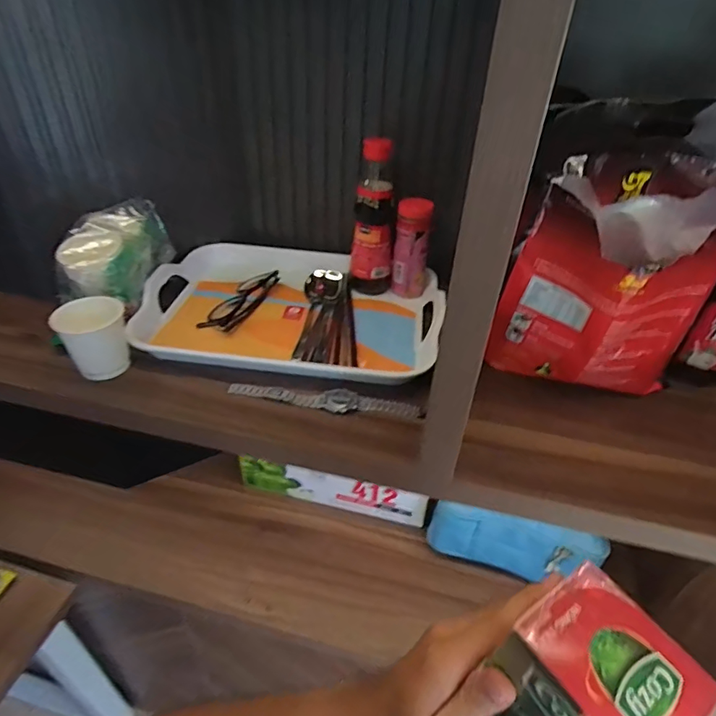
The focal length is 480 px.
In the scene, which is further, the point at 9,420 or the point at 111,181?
the point at 9,420

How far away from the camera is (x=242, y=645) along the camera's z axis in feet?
2.722

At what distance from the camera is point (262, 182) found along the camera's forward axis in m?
0.661

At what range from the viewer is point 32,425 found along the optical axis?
760mm

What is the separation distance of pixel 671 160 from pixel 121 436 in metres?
0.878

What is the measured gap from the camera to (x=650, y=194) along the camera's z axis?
47.3cm

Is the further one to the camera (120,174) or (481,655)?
(120,174)

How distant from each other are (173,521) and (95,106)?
2.295 feet

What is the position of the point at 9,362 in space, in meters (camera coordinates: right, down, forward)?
(-0.390, 0.005, 0.541)

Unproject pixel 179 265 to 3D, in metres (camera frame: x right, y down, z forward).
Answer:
(-0.235, -0.122, 0.636)

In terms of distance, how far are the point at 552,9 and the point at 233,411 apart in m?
0.399

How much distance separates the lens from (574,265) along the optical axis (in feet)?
1.484

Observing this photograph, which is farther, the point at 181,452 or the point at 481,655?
the point at 181,452

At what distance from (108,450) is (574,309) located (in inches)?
31.61

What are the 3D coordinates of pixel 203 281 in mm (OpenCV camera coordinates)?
(-211, -104, 662)

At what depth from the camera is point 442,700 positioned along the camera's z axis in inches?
10.90

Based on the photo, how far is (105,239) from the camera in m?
0.504

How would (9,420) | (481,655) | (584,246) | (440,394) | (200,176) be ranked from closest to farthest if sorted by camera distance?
(481,655)
(440,394)
(584,246)
(200,176)
(9,420)

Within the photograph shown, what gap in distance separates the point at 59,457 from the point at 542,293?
83.5 cm

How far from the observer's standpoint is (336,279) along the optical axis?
64.2 centimetres

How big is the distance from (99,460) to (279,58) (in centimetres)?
73.3

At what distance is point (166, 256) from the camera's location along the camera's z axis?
1.997ft

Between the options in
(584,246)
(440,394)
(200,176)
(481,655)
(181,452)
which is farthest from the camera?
(181,452)
